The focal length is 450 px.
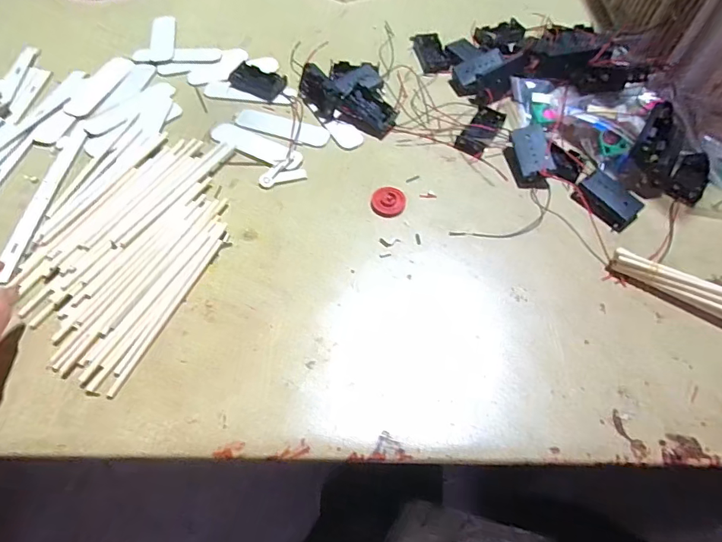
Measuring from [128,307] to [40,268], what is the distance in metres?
0.089

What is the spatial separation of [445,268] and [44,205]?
1.217ft

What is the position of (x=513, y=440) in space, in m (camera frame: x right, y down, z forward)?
(0.110, 0.122, 0.324)

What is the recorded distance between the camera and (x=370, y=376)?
348 mm

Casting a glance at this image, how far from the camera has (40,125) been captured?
0.461 meters

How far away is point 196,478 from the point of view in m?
0.908

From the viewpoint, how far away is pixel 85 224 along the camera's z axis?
0.397m

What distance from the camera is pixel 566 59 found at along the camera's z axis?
49.0 cm

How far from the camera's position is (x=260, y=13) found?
60.3cm

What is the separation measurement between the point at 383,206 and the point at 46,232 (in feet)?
0.993

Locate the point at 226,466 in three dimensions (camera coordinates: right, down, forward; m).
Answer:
(-0.276, 0.401, 0.922)

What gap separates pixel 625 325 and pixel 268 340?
11.70 inches

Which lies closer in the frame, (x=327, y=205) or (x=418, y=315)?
(x=418, y=315)

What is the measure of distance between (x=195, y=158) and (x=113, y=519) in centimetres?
78.1

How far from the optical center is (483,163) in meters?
0.463

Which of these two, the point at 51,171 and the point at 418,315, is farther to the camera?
the point at 51,171

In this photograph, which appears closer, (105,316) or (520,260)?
(105,316)

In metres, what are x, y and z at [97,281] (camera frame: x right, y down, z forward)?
(-0.217, 0.009, 0.370)

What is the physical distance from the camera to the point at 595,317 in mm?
379

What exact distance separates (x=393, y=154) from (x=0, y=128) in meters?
0.403

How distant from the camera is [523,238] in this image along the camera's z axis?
0.416m
